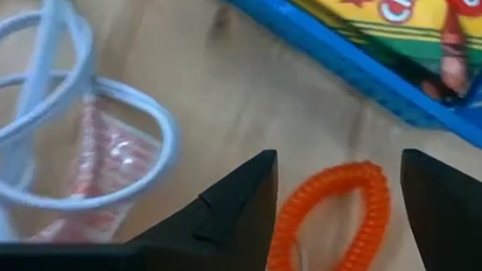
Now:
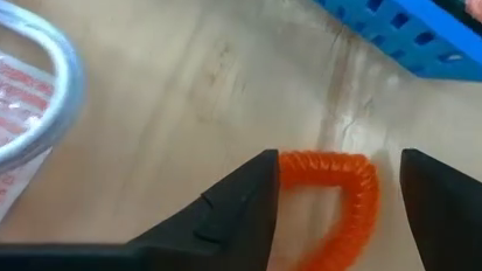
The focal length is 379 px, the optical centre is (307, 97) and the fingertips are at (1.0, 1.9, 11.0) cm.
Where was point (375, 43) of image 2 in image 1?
[381, 103]
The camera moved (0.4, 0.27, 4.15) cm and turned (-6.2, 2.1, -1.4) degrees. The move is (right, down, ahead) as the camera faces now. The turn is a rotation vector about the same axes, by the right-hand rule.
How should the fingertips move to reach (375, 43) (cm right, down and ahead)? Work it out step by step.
Match in image 1: (381, 103)
Lens distortion: small
With the camera's turn undone = (381, 103) rotated by (6.2, -2.1, 1.4) degrees = (367, 64)
Shift in y = 64 - 43 = 21 px
Pixels from centre = 64 - 97 = -33 px
Depth = (focal length · move down - pixels from centre · move ahead) / shift = (379 · 0.27 - (-33) · 4.15) / 21 = (102.33 - (-136.95)) / 21 = 239.28 / 21 = 11.4 cm
Right of the camera = (x - centre x) · depth / focal length = (375 - 307) · 11.4 / 379 = 2.0 cm
Down from the camera = (y - centre y) · depth / focal length = (43 - 97) · 11.4 / 379 = -1.6 cm
From the fingertips = (right, down, depth) - fingertips = (2.0, -1.6, 11.4) - (1.0, 1.9, 11.0) = (1.0, -3.5, 0.4) cm
Between the fingers? no
